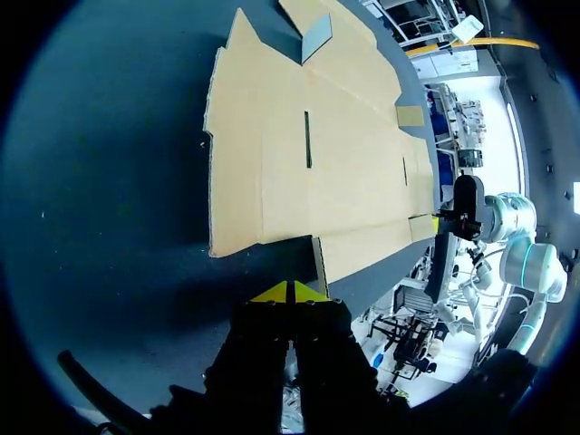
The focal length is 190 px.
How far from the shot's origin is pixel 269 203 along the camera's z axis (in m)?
0.110

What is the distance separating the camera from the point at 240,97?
3.65 inches

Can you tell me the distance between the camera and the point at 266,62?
0.334ft

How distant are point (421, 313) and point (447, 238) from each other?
3.262 ft

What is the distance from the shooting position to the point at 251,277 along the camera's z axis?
0.349 ft

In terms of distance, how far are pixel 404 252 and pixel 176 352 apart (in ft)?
1.058

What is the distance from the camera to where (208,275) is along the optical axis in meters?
0.090

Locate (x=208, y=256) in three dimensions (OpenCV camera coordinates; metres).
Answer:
(-0.043, 0.023, 0.091)

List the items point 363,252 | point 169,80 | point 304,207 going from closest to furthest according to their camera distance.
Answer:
1. point 169,80
2. point 304,207
3. point 363,252

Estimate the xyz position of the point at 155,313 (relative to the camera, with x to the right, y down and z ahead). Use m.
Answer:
(-0.071, 0.052, 0.070)

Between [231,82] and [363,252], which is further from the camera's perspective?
[363,252]

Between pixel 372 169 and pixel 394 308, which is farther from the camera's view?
pixel 394 308

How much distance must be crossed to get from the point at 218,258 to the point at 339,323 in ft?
0.221

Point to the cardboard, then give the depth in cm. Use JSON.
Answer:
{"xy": [309, 154], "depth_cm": 12.8}

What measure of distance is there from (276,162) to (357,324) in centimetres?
209.9

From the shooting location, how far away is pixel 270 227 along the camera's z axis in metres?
0.110

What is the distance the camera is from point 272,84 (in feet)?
0.347

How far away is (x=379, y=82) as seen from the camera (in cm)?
21.1
